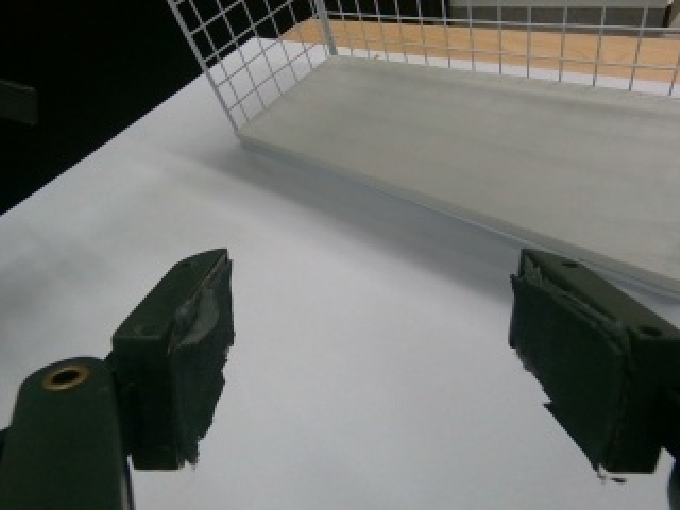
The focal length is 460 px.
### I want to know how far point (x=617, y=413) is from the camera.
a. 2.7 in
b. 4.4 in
a.

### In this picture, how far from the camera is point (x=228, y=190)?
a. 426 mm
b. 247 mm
a.

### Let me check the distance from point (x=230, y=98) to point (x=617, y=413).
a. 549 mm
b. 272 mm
a.

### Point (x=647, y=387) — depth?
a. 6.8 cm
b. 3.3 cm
a.

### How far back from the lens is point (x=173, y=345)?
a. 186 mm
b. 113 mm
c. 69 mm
c.

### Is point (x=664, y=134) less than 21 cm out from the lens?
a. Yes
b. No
b.

